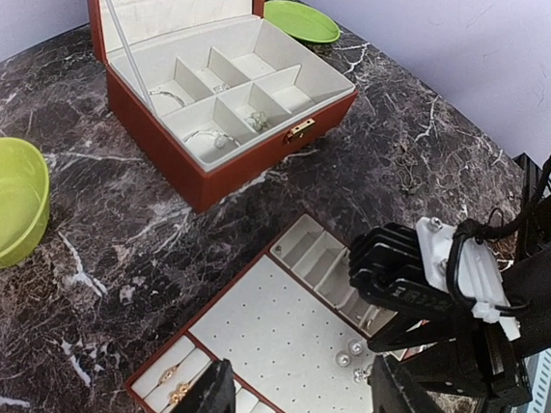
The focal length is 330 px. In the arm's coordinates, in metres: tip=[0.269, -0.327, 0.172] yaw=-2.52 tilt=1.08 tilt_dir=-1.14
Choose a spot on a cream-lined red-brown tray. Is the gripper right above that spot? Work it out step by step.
Cream-lined red-brown tray: at (290, 313)
Spot straight below the gripper: (230, 391)
Error right in the picture ≈ 0.040 m
Error up in the picture ≈ 0.061 m
Picture right, in the arm's axes = (cos(yaw), sin(yaw)) = (cos(-2.52), sin(-2.52)) = (-0.813, -0.582)
Picture up, in the arm's axes = (-sin(yaw), cos(yaw)) = (0.582, -0.813)
Move = error right × picture right + error up × picture up = 0.040 × (-0.813, -0.582) + 0.061 × (0.582, -0.813) = (0.003, -0.073) m
New position = tip + move = (0.269, -0.327) + (0.003, -0.073) = (0.272, -0.400) m
Length of the move = √(0.003² + (-0.073)²) = 0.073 m
Lined up (within 0.02 m)? 0.073 ≥ 0.02, so no
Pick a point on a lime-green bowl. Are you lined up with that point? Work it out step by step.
Lime-green bowl: at (22, 178)
Spot straight below the gripper: (230, 391)
Error right in the picture ≈ -0.209 m
Error up in the picture ≈ 0.134 m
Picture right, in the arm's axes = (cos(yaw), sin(yaw)) = (cos(-2.52), sin(-2.52)) = (-0.813, -0.582)
Picture up, in the arm's axes = (-sin(yaw), cos(yaw)) = (0.582, -0.813)
Move = error right × picture right + error up × picture up = -0.209 × (-0.813, -0.582) + 0.134 × (0.582, -0.813) = (0.248, 0.013) m
New position = tip + move = (0.269, -0.327) + (0.248, 0.013) = (0.517, -0.314) m
Length of the move = √(0.248² + 0.013²) = 0.248 m
Lined up (within 0.02 m)? 0.248 ≥ 0.02, so no
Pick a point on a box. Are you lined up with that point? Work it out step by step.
Box: at (183, 32)
Spot straight below the gripper: (230, 391)
Error right in the picture ≈ -0.108 m
Error up in the picture ≈ 0.342 m
Picture right, in the arm's axes = (cos(yaw), sin(yaw)) = (cos(-2.52), sin(-2.52)) = (-0.813, -0.582)
Picture up, in the arm's axes = (-sin(yaw), cos(yaw)) = (0.582, -0.813)
Move = error right × picture right + error up × picture up = -0.108 × (-0.813, -0.582) + 0.342 × (0.582, -0.813) = (0.287, -0.215) m
New position = tip + move = (0.269, -0.327) + (0.287, -0.215) = (0.556, -0.542) m
Length of the move = √(0.287² + (-0.215)²) = 0.359 m
Lined up (within 0.02 m)? 0.359 ≥ 0.02, so no
